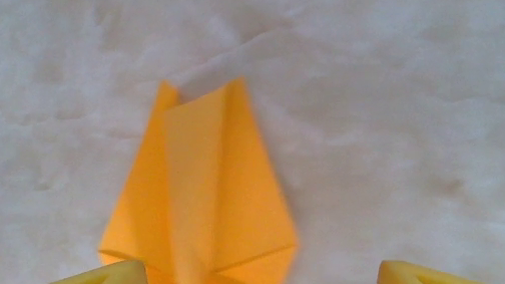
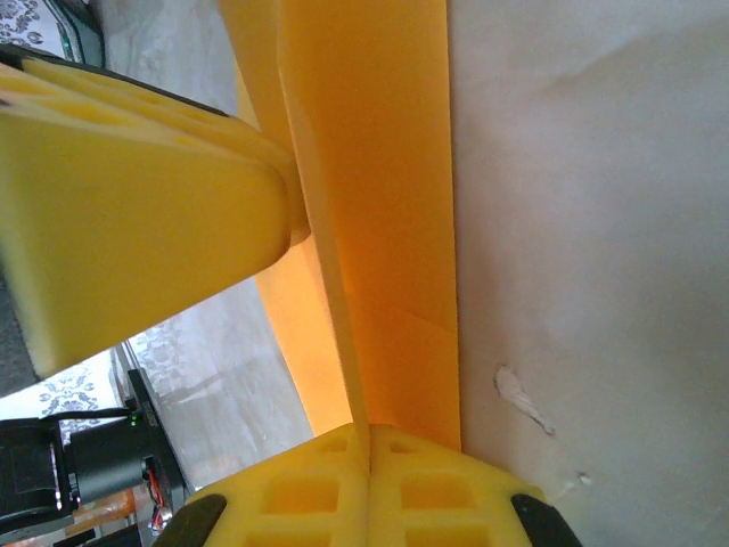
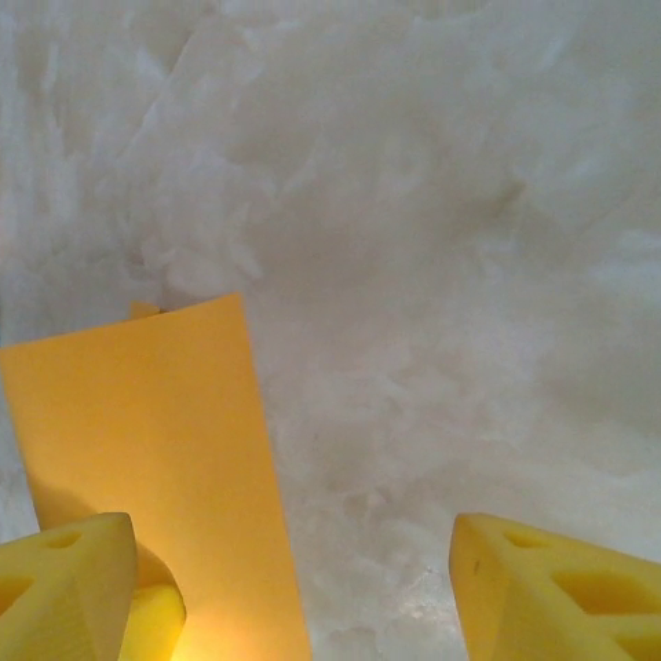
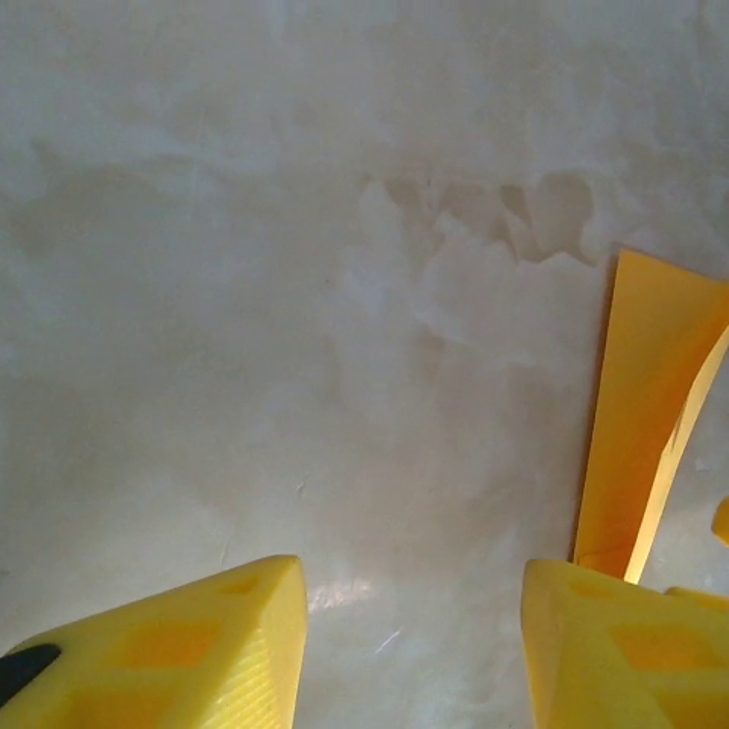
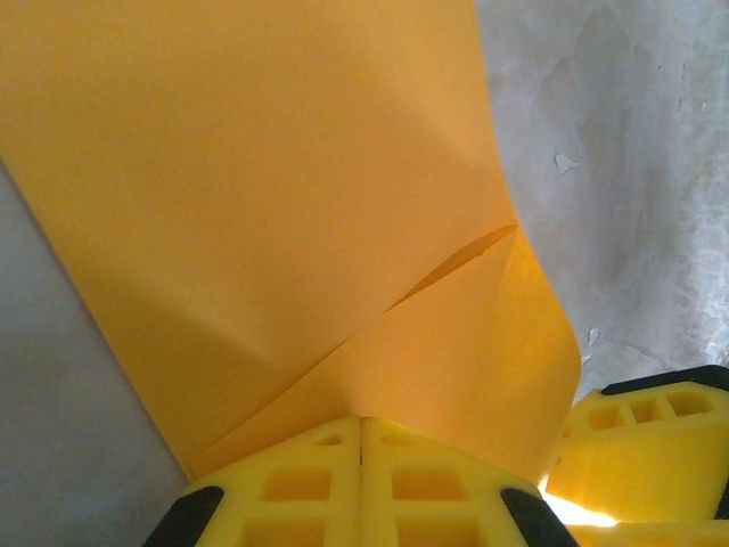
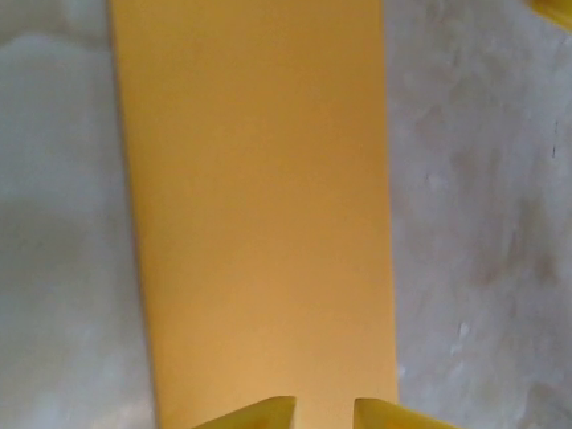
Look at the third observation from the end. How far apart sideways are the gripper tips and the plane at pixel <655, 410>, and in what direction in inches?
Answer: 3.3 in right, more or less.
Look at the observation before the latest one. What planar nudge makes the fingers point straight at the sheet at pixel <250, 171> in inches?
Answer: Roughly 0.7 in left and 2.2 in up.
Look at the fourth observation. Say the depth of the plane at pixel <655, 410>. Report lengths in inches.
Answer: It's about 8.2 in away.
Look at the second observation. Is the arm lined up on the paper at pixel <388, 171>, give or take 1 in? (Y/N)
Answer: N
